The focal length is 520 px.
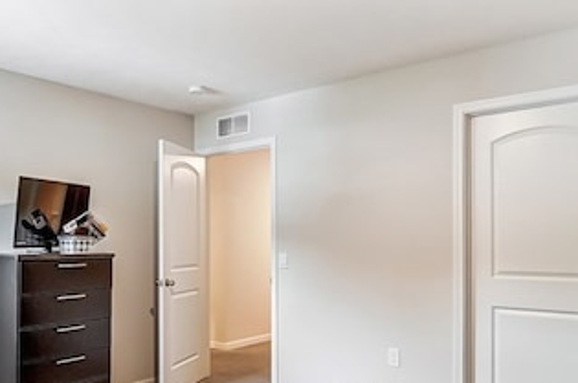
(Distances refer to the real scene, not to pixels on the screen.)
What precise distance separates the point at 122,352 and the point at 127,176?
148cm

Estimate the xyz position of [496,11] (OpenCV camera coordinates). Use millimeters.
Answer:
(1051, -910, 2894)

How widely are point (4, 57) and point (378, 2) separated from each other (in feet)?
7.68

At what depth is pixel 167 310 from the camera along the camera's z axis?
4.03 meters

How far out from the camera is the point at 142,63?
347 centimetres

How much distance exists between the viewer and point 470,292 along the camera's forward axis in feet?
11.1

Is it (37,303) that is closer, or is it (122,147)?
(37,303)

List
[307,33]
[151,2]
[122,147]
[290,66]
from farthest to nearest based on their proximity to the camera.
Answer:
[122,147]
[290,66]
[307,33]
[151,2]

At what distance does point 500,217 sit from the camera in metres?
3.36

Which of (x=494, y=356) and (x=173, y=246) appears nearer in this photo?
(x=494, y=356)

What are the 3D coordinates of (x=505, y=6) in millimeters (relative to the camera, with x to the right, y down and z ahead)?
(1073, -916, 2833)

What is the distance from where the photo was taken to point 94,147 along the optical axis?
4.08 m

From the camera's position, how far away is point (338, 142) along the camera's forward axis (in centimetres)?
400

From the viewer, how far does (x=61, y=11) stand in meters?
2.67

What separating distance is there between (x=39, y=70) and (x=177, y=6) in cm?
148

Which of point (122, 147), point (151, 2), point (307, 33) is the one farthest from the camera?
point (122, 147)

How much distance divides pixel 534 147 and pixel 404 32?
1.05 meters

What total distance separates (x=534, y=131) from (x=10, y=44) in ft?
10.5

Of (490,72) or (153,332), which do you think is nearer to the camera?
(490,72)

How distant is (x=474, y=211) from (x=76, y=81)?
9.66ft

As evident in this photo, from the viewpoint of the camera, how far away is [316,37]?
10.4ft

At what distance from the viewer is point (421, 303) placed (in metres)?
3.51

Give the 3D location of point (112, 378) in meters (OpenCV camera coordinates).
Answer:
(-1.45, 1.54, 4.02)
